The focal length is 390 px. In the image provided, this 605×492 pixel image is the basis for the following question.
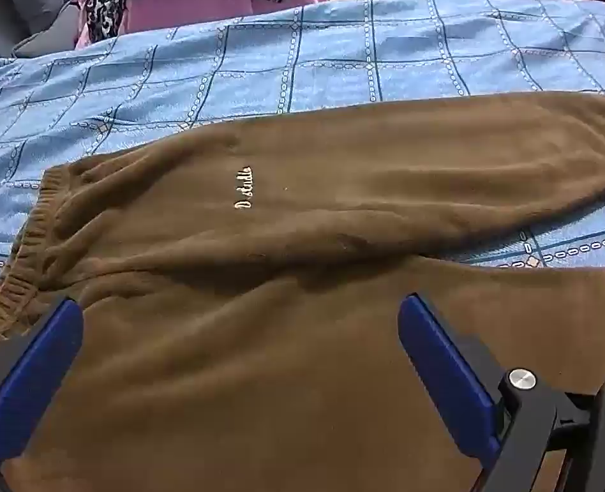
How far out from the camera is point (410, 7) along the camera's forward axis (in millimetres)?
630

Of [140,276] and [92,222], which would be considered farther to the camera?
[92,222]

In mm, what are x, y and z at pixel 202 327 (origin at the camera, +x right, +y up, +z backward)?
(-74, -64, -291)

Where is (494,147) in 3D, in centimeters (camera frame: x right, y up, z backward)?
(22.5, 10.3, -40.5)

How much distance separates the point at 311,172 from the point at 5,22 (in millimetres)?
1313

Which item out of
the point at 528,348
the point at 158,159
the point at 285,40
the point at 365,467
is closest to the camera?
the point at 365,467

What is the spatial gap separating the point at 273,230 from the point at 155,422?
7.17 inches

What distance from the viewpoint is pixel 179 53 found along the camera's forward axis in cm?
61.3

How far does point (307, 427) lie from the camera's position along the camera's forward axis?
0.246 metres

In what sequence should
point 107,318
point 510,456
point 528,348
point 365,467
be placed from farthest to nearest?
point 107,318 → point 528,348 → point 365,467 → point 510,456

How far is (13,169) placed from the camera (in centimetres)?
45.4

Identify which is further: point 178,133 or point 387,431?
point 178,133

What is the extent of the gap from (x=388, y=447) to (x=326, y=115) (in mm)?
380

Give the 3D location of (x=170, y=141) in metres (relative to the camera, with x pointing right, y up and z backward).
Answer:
(-0.154, 0.122, -0.432)

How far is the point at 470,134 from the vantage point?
422mm

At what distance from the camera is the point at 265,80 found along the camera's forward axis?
0.559 m

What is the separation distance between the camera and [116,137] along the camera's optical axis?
19.47 inches

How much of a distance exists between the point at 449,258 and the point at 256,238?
0.170 m

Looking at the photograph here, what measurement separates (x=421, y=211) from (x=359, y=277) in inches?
3.26

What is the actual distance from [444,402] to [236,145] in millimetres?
410

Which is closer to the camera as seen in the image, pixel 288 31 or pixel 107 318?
pixel 107 318

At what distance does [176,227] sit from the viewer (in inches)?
14.58

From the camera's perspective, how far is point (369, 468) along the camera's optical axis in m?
0.226
